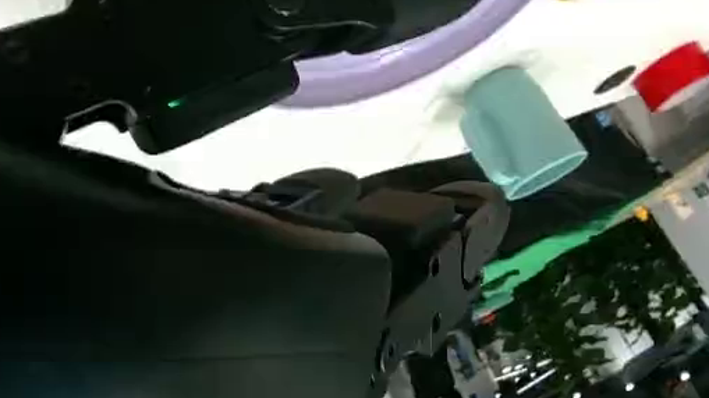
A gripper closing on the teal mug needs an opening of about 80 mm.
Relative to the camera, the teal mug sits at a depth of 448 mm.
